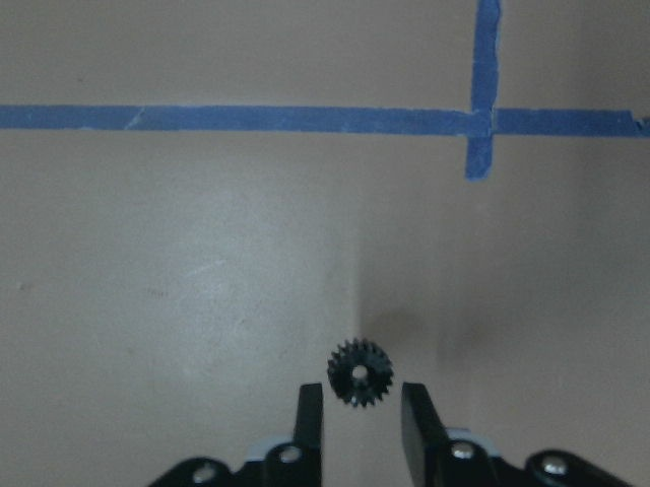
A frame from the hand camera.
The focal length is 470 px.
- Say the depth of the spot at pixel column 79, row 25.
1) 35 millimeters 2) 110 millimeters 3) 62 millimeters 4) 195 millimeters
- 4
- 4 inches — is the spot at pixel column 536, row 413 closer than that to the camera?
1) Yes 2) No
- 2
